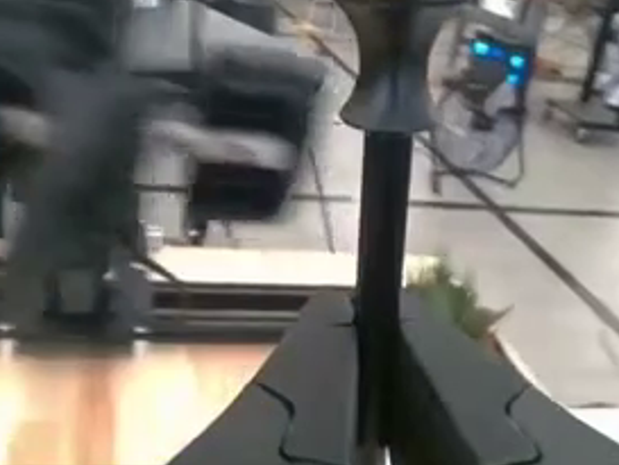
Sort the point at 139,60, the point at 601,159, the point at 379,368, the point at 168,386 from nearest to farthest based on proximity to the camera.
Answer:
the point at 379,368 → the point at 139,60 → the point at 168,386 → the point at 601,159

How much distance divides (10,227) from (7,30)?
0.06m

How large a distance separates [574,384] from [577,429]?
7.538 feet

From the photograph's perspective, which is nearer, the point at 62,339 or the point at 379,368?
the point at 379,368

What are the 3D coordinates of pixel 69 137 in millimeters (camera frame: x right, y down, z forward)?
(-70, -28, 211)

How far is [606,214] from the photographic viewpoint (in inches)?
136.62

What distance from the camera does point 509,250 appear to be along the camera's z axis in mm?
2952

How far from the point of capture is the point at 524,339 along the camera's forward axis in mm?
2390

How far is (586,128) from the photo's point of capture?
4.63 metres

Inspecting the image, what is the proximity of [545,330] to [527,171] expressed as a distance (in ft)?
5.23

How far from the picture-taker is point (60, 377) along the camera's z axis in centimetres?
57.9

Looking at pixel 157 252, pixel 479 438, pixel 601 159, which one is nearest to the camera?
pixel 479 438

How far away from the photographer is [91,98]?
0.700 ft

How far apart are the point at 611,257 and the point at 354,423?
10.565 feet

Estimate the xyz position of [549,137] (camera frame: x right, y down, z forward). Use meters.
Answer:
(1.462, -0.584, 4.496)

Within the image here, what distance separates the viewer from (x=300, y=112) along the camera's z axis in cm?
23.5

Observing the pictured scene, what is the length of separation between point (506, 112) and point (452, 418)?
3.69m

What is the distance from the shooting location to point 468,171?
3.57 metres

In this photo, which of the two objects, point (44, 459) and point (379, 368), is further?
point (44, 459)

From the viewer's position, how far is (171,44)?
0.744 ft

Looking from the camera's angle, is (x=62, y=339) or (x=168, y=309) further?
(x=168, y=309)

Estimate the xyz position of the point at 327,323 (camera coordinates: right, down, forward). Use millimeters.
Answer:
(2, 11, 94)

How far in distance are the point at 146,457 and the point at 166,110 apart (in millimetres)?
355
